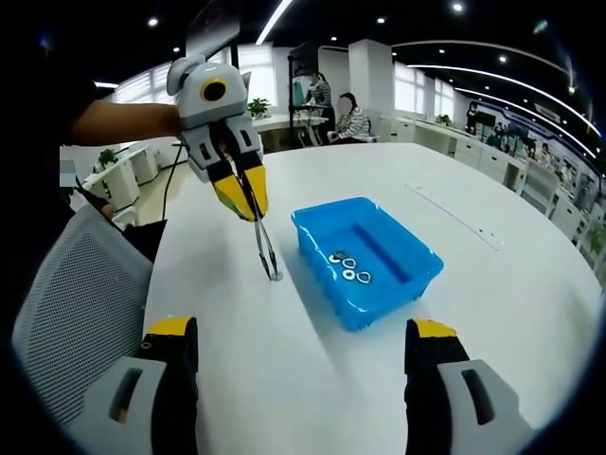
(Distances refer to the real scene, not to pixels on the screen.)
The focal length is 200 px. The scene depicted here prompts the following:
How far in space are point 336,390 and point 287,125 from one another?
2.262m

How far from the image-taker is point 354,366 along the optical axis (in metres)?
0.150

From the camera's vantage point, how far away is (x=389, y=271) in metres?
0.239

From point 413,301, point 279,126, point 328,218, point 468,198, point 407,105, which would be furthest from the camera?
point 407,105

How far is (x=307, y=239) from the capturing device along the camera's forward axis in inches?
9.18

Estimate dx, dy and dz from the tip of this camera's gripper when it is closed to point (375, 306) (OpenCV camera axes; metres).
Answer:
(0.053, -0.001, 0.022)

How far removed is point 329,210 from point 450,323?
0.222 m

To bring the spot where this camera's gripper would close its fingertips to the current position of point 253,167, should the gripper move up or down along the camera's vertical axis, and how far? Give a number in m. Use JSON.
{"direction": "up", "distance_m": 0.123}

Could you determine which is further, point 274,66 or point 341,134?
point 274,66

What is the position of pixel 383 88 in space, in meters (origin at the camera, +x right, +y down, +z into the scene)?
(1.695, -3.087, 3.275)

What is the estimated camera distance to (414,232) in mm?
307

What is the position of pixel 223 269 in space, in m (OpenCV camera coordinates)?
(-0.111, 0.053, 0.256)

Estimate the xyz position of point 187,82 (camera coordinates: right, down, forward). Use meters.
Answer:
(-0.115, -0.147, 0.131)

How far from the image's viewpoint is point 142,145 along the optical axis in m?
2.919

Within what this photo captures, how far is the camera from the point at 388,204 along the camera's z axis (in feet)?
1.268

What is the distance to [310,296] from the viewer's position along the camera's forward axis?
0.221m

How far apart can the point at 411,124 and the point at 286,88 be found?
8.554ft

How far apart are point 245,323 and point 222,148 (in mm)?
207

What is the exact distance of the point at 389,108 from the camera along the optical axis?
11.845 feet

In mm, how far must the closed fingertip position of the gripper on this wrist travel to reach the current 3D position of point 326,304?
89

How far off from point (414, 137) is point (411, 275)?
3.086m

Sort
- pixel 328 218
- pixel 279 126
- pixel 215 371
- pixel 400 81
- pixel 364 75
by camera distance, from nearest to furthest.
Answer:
pixel 215 371
pixel 328 218
pixel 279 126
pixel 364 75
pixel 400 81

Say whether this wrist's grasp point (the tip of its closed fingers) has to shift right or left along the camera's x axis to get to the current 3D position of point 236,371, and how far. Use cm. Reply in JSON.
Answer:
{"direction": "left", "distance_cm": 6.8}

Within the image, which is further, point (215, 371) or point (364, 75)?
point (364, 75)

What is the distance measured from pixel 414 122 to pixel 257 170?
3259mm

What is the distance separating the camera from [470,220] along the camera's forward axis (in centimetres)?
32.8

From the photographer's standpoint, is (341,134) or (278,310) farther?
(341,134)
